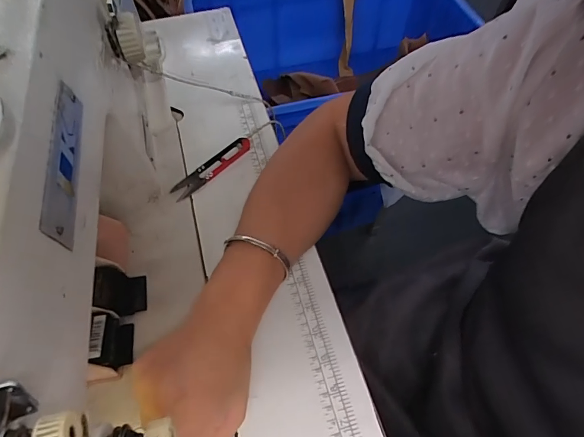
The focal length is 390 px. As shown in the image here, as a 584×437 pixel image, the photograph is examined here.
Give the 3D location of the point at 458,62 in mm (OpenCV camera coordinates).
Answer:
(125, -116, 289)

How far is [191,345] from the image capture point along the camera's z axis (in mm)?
270

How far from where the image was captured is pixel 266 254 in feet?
1.07

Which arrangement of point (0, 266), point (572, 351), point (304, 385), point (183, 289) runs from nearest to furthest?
1. point (0, 266)
2. point (572, 351)
3. point (304, 385)
4. point (183, 289)

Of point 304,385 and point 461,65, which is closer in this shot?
point 461,65

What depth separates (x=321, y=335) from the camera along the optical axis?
345 millimetres

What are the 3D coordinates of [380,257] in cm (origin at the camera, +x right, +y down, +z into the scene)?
(25.1, 11.2, 110.0)

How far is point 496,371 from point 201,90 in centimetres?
42.4

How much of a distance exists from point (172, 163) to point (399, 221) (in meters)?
0.70

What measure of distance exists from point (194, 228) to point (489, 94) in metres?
0.29

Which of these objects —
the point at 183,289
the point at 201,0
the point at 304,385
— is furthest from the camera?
the point at 201,0

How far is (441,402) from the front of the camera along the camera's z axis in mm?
427

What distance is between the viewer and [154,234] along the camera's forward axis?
40.1cm

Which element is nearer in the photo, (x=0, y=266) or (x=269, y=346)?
(x=0, y=266)

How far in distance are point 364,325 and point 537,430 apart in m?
0.22

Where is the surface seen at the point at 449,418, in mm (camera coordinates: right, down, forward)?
(170, 217, 418)

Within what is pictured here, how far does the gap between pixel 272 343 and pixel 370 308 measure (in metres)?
0.22

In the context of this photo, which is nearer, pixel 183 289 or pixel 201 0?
pixel 183 289

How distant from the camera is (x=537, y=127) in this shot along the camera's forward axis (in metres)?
0.26

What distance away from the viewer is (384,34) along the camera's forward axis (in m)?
0.84

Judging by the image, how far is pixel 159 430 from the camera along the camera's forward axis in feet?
0.63

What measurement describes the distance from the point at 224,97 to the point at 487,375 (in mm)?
415

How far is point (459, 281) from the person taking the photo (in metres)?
0.51
